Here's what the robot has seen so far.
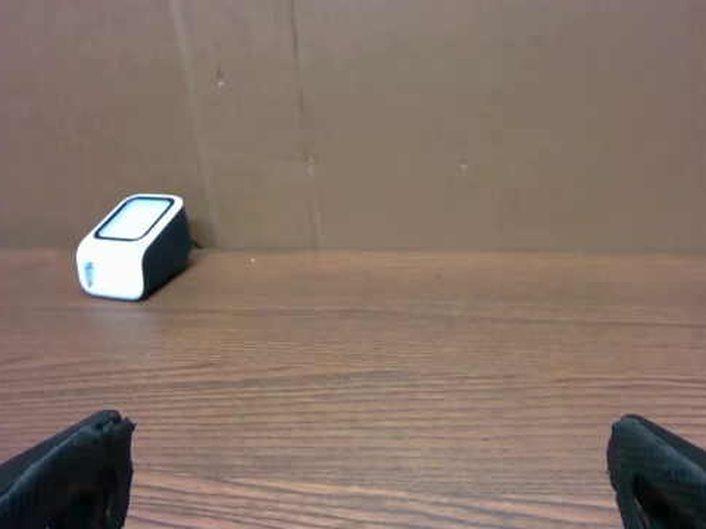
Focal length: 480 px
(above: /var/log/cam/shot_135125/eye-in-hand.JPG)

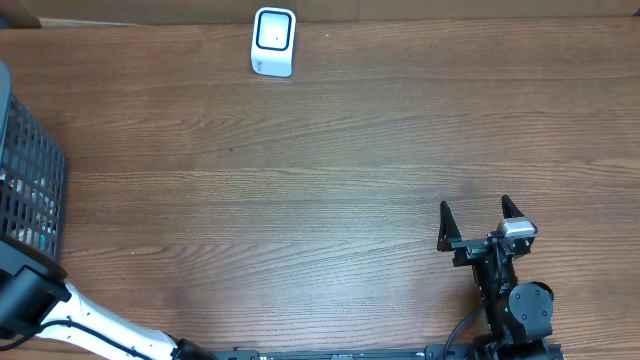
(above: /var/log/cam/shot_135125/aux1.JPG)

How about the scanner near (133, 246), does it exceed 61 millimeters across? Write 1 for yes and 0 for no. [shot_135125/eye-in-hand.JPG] 1
